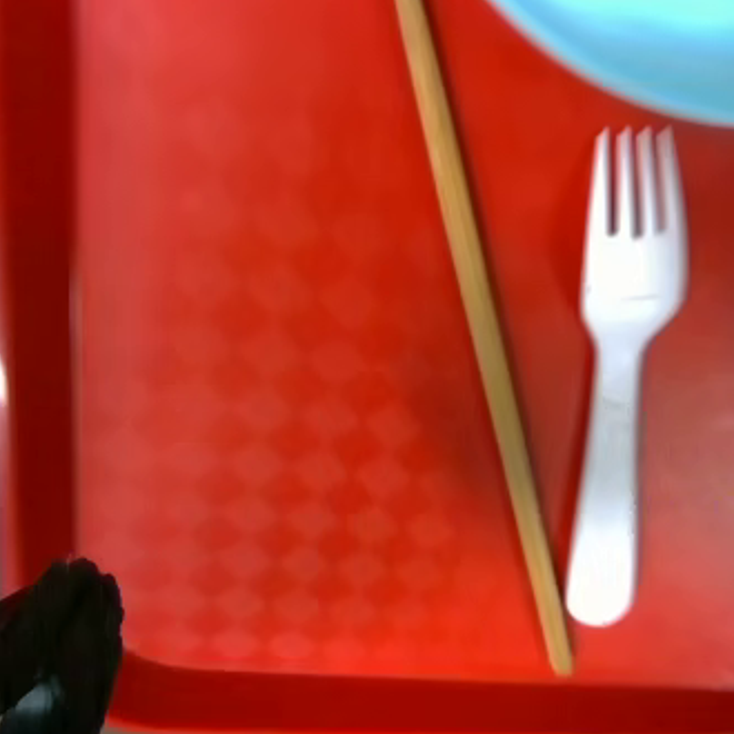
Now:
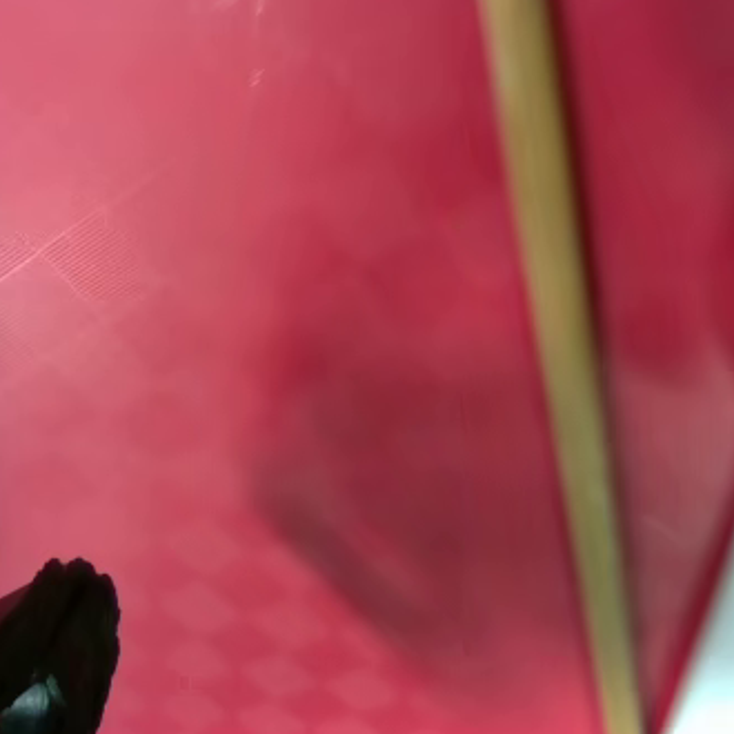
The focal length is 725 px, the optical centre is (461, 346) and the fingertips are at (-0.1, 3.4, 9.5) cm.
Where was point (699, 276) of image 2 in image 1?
[545, 257]
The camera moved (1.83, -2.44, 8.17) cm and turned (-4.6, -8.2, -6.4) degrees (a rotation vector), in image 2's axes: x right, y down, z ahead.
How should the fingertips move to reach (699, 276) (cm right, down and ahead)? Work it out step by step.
In image 1: (545, 257)
Lens distortion: small
With the camera's turn undone = (545, 257) rotated by (4.6, 8.2, 6.4) degrees = (668, 210)
Shift in y = 210 - 276 = -66 px
Pixels from centre = 210 - 346 = -136 px
Depth = (focal length × move down - pixels from centre × move ahead) / shift = (725 × (-2.44) - (-136) × 8.17) / (-66) = (-1769 - (-1111.12)) / (-66) = -657.88 / (-66) = 10.0 cm
Right of the camera = (x - centre x) × depth / focal length = (699 - 461) × 10.0 / 725 = 3.3 cm
Down from the camera = (y - centre y) × depth / focal length = (276 - 346) × 10.0 / 725 = -1.0 cm
From the fingertips = (right, down, depth) - fingertips = (3.3, -1.0, 10.0) - (-0.1, 3.4, 9.5) = (3.4, -4.4, 0.5) cm
Would the fingertips close on that exact spot? no
